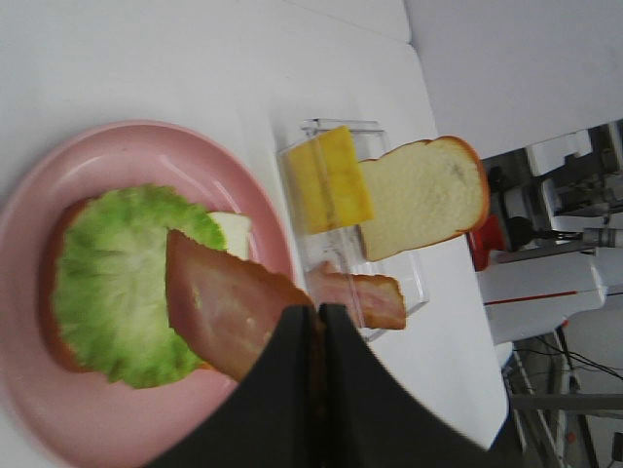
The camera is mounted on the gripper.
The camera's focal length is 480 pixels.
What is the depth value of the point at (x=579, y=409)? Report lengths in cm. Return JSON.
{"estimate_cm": 270}

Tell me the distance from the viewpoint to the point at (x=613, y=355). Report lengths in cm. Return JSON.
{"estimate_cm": 326}

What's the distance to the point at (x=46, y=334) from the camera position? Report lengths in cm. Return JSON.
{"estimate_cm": 25}

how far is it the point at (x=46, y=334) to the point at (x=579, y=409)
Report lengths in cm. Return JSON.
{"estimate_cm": 312}

